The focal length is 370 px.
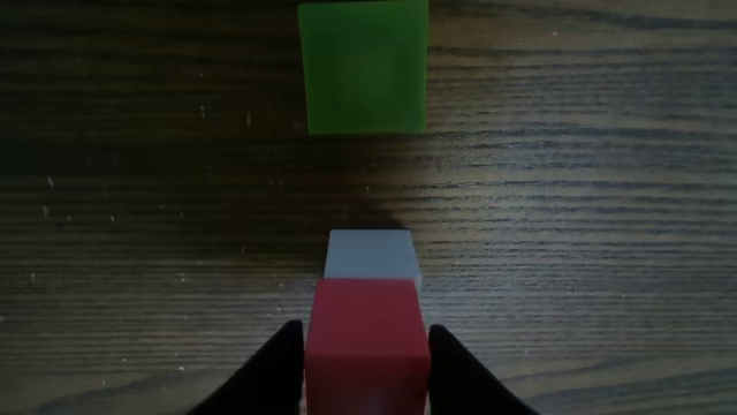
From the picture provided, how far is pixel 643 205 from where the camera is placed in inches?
4.68

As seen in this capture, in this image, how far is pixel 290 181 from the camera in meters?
0.114

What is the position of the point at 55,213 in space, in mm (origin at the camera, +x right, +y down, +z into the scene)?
(-96, 2, 117)

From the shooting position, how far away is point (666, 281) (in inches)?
5.13

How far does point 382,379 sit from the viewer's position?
0.243ft

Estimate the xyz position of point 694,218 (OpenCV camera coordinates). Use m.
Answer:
(0.109, 0.003, 0.121)

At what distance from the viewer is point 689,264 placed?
0.419ft

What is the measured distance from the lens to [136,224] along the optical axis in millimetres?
119

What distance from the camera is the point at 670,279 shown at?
130 mm

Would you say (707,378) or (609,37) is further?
(707,378)

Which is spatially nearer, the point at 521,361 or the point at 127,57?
the point at 127,57

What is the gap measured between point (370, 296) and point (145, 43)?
8.8cm

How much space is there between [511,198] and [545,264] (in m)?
0.029

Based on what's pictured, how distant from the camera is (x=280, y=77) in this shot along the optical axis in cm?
10.2

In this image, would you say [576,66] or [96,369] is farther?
[96,369]

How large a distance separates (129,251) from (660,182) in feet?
0.563

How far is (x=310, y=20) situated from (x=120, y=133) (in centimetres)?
7.1

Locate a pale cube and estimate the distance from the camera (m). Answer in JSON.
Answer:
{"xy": [370, 254], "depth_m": 0.107}
